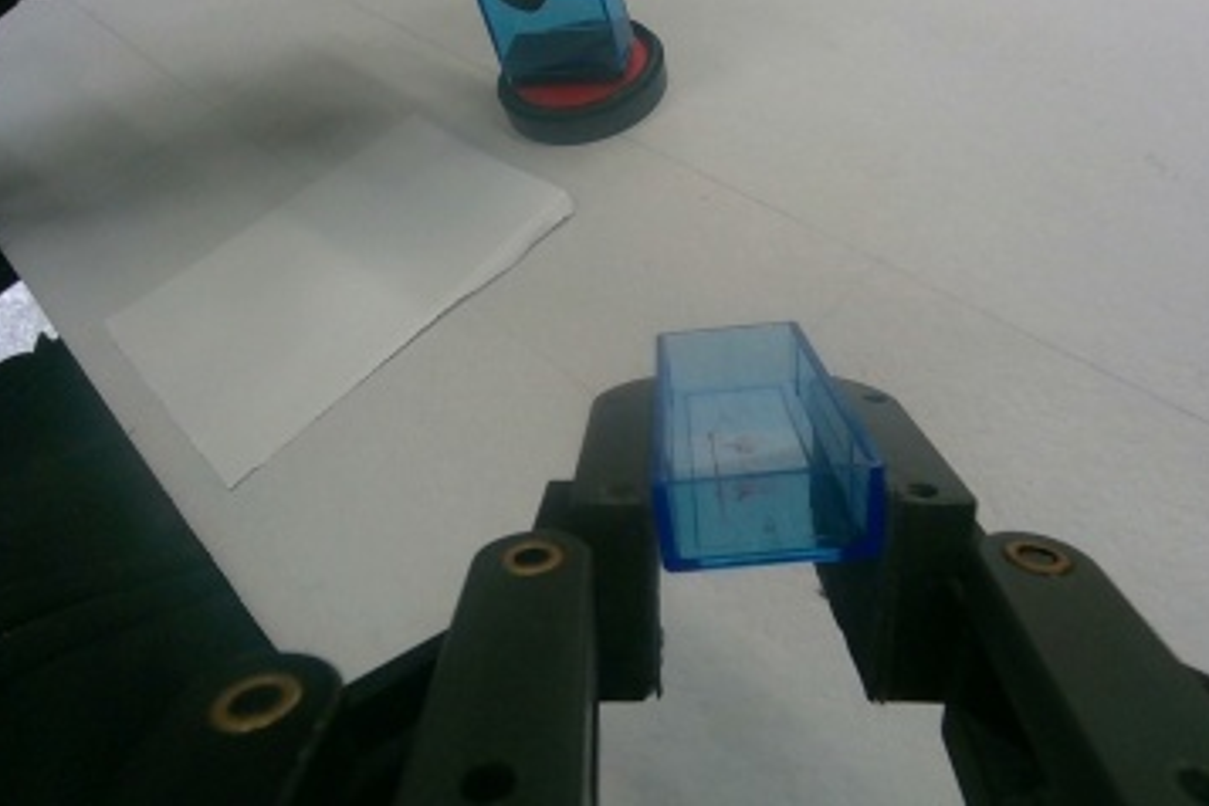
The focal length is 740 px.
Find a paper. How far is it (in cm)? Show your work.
Position in the image: (262, 333)
Endpoints: (168, 406), (483, 155)
Apparent span = sqrt((483 - 168)^2 + (406 - 155)^2) = 403 px
Physical span ≈ 14.5 cm
Distance = focal length * physical span / apparent span = 740 * 14.5 / 403 = 26.6 cm
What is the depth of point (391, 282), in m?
0.26
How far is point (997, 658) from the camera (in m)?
0.06
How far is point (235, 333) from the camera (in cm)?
25.9
